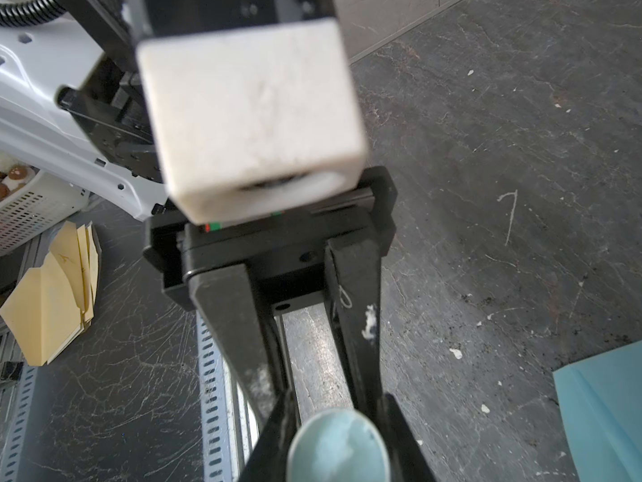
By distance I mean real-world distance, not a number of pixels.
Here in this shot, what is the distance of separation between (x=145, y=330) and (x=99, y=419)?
0.419 feet

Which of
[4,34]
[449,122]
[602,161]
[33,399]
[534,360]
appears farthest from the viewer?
[33,399]

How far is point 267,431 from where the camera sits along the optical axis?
77 mm

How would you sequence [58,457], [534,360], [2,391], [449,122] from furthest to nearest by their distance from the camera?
[2,391]
[58,457]
[449,122]
[534,360]

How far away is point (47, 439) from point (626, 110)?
905mm

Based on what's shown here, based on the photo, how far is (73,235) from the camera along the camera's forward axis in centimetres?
63.5

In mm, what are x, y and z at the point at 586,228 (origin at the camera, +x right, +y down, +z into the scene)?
(287, -13, 307)

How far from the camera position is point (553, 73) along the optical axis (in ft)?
1.262

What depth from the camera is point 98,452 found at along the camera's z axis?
450 mm

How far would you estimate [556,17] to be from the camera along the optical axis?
0.414 metres

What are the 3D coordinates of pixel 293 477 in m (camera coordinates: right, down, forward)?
(-0.005, 0.047, 0.065)

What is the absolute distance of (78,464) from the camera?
0.457m

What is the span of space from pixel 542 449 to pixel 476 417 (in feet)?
0.182

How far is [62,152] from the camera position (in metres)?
0.297

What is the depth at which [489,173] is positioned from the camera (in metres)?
0.371

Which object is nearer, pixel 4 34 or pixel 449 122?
pixel 4 34

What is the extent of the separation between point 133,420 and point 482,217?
0.536 metres

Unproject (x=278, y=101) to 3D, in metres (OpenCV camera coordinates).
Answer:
(-0.007, -0.022, 0.051)

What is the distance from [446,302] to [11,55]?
0.389m

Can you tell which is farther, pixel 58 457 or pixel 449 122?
pixel 58 457

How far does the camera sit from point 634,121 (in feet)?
1.065

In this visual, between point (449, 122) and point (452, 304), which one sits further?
point (449, 122)

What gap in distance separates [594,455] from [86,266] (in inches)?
30.07
